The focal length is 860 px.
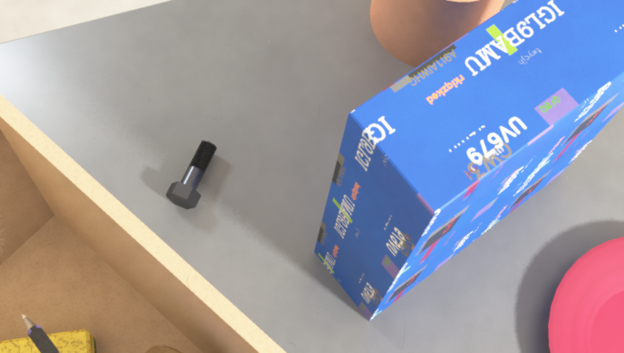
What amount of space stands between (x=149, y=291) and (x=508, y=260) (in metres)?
0.239

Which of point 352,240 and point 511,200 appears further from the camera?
point 511,200

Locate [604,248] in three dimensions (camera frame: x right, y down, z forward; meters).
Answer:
(0.192, 0.047, 0.566)

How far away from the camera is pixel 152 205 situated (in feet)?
1.880

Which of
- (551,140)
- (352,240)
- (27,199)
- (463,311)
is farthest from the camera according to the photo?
(463,311)

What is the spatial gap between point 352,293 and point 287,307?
0.143 feet

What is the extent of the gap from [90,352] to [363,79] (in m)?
0.265

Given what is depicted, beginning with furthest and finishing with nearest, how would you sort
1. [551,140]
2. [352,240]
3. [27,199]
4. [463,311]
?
[463,311], [27,199], [352,240], [551,140]

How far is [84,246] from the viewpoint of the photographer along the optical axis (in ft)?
1.825

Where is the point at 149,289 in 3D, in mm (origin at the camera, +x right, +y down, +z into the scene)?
(-93, 65, 493)

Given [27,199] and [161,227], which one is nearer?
[27,199]

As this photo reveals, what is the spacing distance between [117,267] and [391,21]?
249mm

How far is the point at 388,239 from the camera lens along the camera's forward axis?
16.85 inches

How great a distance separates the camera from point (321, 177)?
58.9cm

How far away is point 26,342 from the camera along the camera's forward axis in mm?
507

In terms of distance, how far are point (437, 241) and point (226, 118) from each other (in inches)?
8.39

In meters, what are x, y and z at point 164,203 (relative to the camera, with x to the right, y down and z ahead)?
(-0.098, 0.018, 0.574)

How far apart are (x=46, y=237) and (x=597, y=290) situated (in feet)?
1.181

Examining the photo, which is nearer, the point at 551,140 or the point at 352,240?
the point at 551,140

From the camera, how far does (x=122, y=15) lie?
625mm

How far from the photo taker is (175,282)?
398mm

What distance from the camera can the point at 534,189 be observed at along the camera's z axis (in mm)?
565

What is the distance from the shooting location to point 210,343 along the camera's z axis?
18.67 inches
